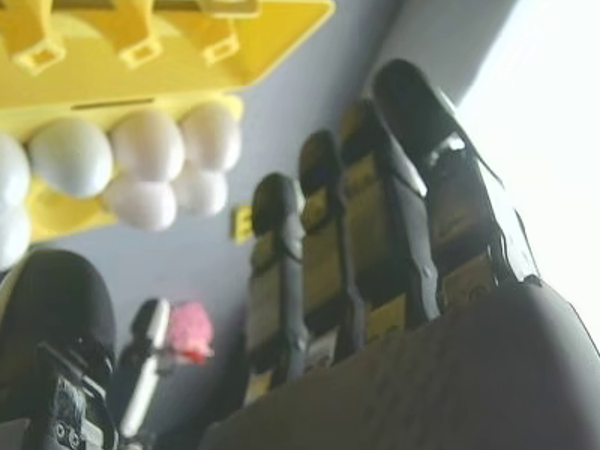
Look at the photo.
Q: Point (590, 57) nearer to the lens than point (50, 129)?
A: no
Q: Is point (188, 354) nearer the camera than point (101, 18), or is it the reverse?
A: point (101, 18)
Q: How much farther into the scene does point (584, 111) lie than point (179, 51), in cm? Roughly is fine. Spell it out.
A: six centimetres
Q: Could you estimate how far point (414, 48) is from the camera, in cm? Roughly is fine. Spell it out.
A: forty-three centimetres
